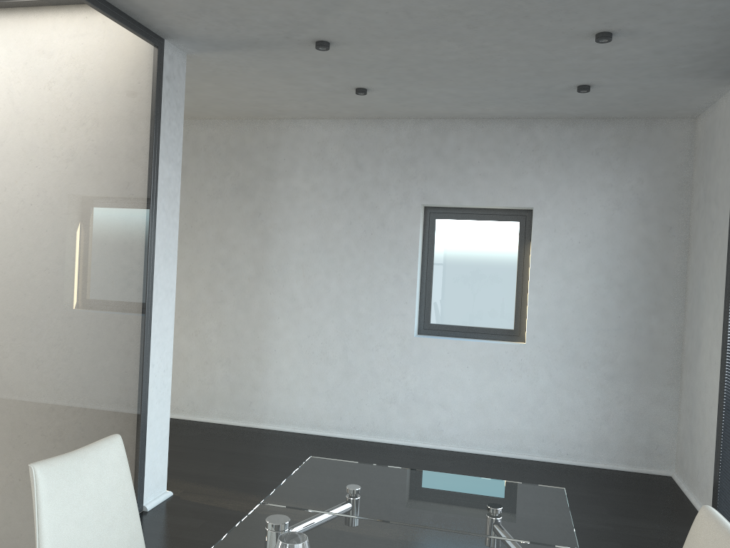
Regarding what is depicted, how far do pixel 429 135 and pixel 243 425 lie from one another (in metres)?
2.96

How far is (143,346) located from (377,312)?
2.22 m

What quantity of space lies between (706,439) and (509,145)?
2543mm

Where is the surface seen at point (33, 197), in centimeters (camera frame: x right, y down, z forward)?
(-141, -33, 269)

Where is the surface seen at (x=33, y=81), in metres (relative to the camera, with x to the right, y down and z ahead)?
(-1.39, -0.81, 2.66)

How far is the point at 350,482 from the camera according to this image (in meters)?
2.16

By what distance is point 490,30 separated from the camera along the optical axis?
3.21 metres

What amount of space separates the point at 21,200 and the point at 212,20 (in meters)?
1.35

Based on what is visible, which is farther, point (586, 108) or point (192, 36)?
point (586, 108)

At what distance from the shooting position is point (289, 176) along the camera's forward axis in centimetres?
549

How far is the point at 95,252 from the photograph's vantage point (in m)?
3.11

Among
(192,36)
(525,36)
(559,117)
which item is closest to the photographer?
(525,36)

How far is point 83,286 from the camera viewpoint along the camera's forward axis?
119 inches

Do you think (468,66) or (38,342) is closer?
(38,342)

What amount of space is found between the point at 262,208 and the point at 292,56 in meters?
1.96

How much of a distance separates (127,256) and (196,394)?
2624mm

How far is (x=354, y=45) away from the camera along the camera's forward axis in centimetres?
353

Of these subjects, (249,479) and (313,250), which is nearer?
(249,479)

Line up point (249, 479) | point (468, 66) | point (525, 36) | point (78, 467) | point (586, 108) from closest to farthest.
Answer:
1. point (78, 467)
2. point (525, 36)
3. point (468, 66)
4. point (249, 479)
5. point (586, 108)

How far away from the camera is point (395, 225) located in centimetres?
528

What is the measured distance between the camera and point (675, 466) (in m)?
4.79

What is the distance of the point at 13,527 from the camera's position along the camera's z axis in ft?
8.79

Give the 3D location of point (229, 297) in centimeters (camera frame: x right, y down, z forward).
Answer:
(-121, 21, 562)
